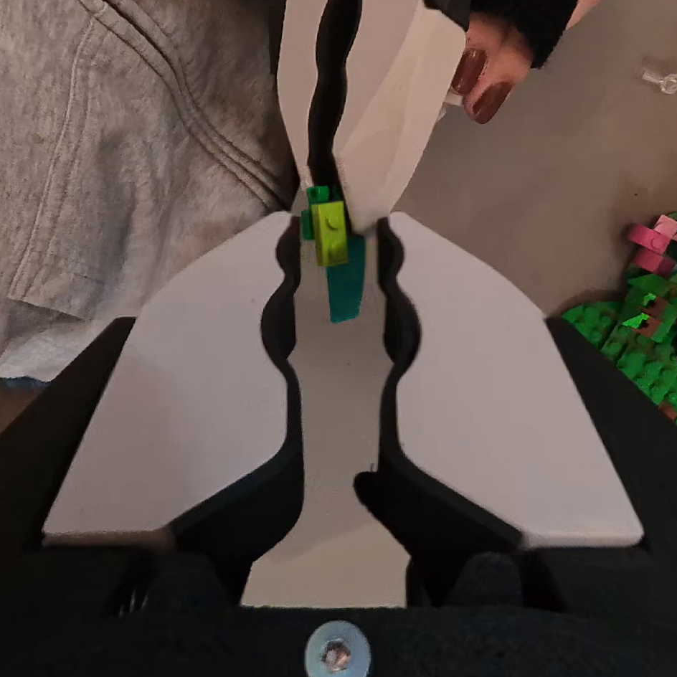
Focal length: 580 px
Distance from camera: which is greater, the table near 624,90 or the surface at 455,344?
=> The table near 624,90
i need the depth for the surface at 224,275
Report lengths in mm.
=> 104 millimeters
Depth estimate for the surface at 19,400, please. Report lengths in mm.
=> 1332 millimeters
Relative to the surface at 419,70, how far back does the surface at 9,25 sit in mm?
=> 74 millimeters
